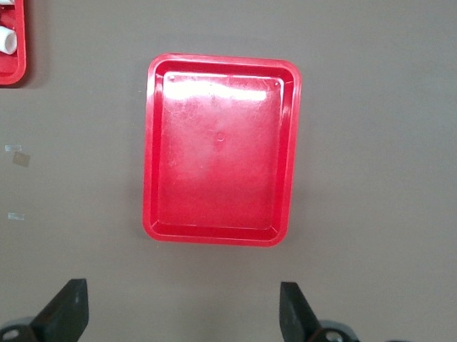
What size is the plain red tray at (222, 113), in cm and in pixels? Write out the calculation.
True span ≈ 33.0 cm
Opposite edges: (214, 242), (225, 56)
Span in pixels = sqrt((225 - 214)^2 + (242 - 56)^2) = 186 px
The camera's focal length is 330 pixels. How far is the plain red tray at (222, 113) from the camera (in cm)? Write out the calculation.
Distance = focal length * true span / span in pixels = 330 * 33.0 / 186 = 58.5 cm
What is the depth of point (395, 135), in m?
0.603
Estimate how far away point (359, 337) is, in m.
0.659
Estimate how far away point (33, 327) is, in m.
0.114
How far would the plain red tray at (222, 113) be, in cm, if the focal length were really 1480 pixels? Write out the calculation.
Distance = focal length * true span / span in pixels = 1480 * 33.0 / 186 = 262.6 cm
